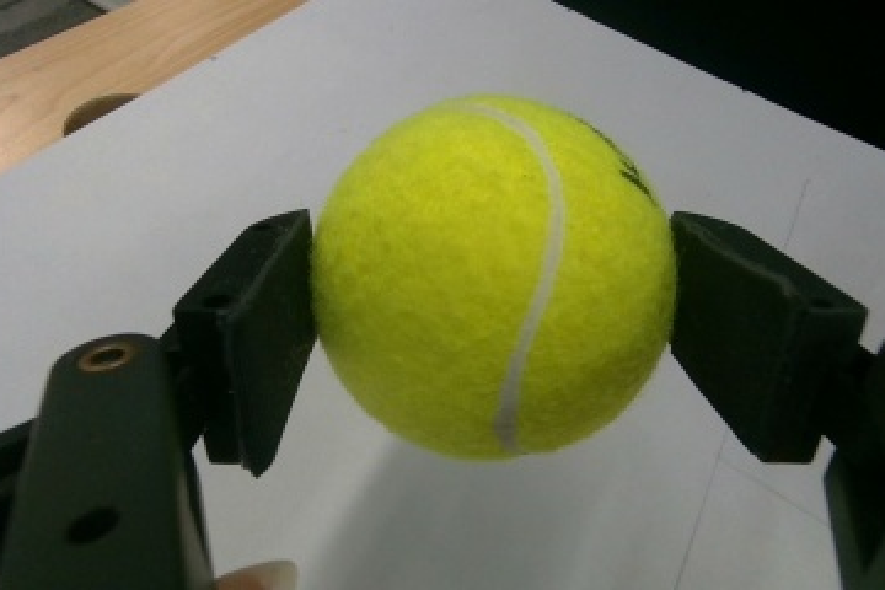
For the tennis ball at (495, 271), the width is 5 cm.
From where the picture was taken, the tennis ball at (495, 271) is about 7 cm away.
